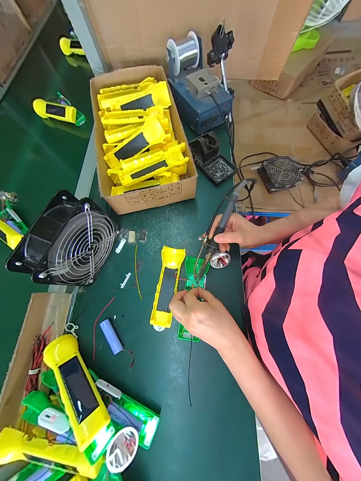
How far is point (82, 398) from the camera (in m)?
0.234
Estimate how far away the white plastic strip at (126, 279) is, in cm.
35.5
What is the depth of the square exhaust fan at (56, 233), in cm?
30.8
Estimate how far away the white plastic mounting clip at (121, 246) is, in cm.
38.0
